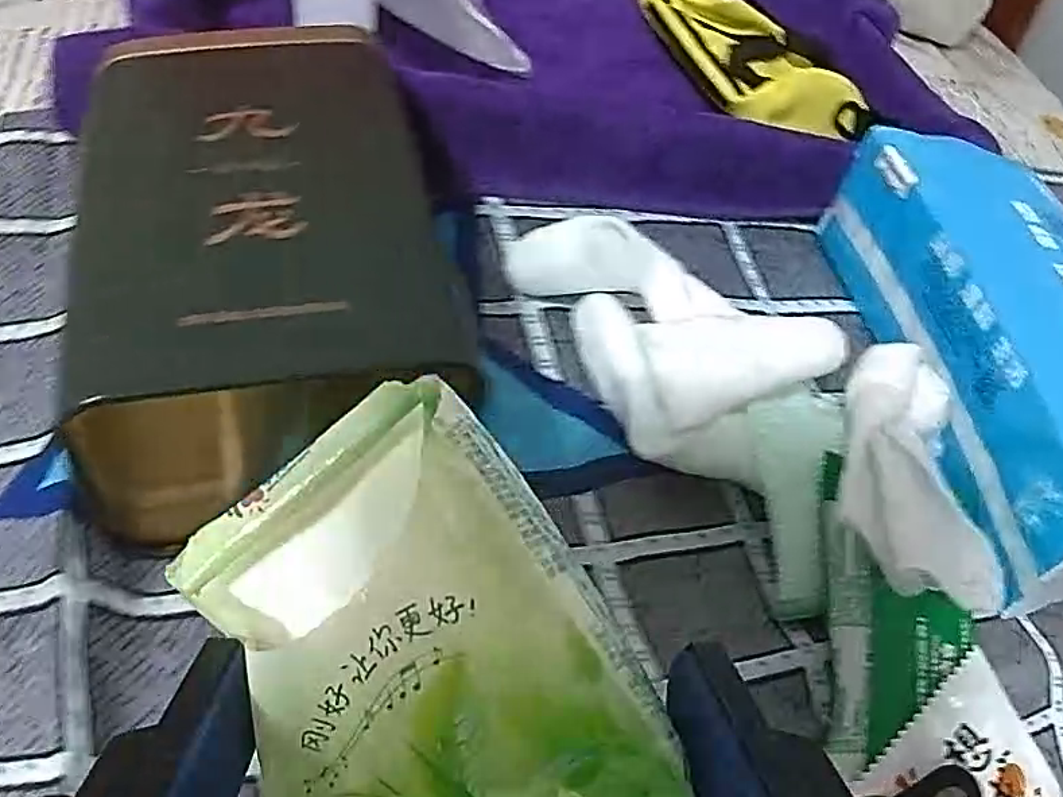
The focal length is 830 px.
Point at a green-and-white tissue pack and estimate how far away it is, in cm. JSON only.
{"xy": [465, 741], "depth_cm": 10.1}
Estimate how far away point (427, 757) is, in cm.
10.1
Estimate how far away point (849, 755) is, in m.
0.167
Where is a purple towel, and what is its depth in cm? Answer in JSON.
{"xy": [608, 126], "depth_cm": 23.9}
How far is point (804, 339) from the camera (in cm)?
19.7
